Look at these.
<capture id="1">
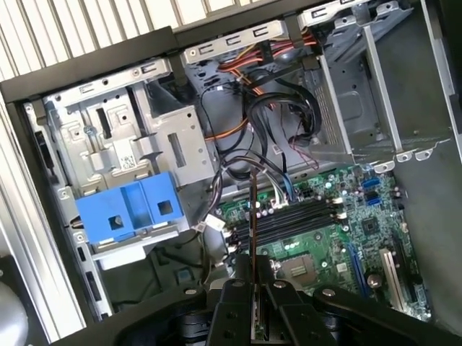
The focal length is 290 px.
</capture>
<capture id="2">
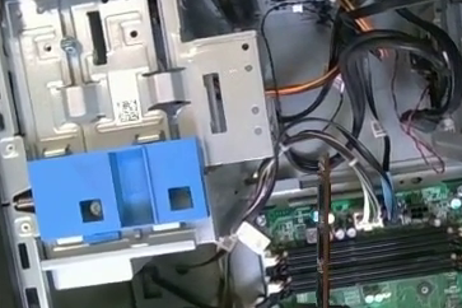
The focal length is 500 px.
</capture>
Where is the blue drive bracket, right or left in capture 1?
left

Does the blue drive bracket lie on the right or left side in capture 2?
left

